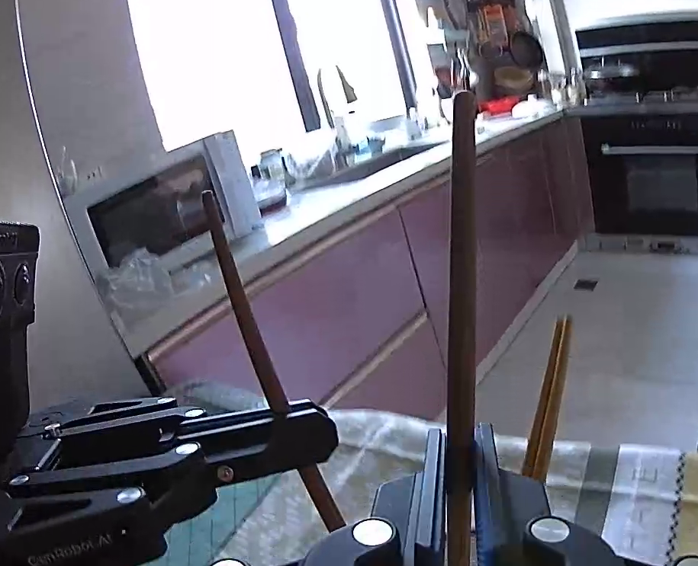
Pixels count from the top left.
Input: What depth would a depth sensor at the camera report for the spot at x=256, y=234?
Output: 1.05 meters
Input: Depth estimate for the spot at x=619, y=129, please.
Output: 1.86 meters
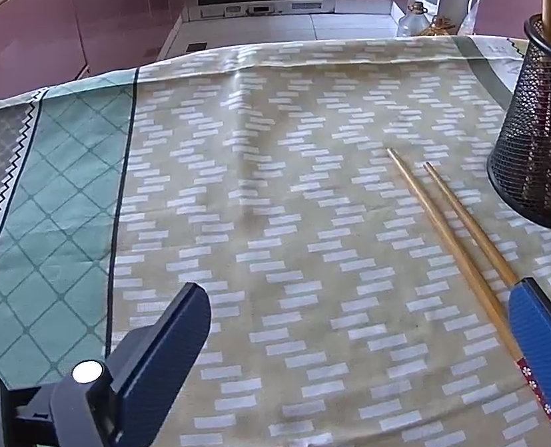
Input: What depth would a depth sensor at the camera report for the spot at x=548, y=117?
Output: 0.16 meters
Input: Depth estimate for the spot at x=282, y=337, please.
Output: 0.17 meters
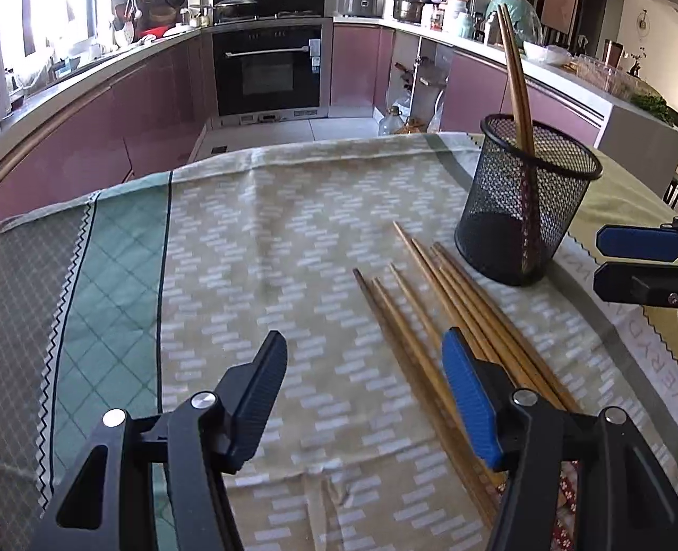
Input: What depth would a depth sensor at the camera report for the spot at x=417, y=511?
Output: 0.12 meters
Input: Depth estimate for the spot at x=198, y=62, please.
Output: 1.68 meters
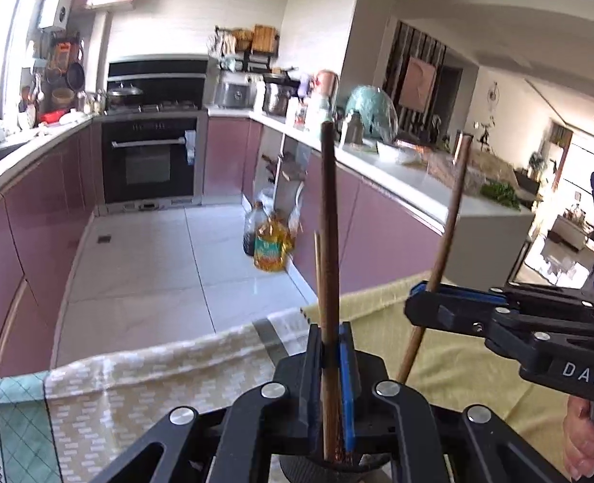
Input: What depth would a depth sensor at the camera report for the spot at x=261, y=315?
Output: 1.41 meters
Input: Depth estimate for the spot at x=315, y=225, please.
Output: 1.38 meters
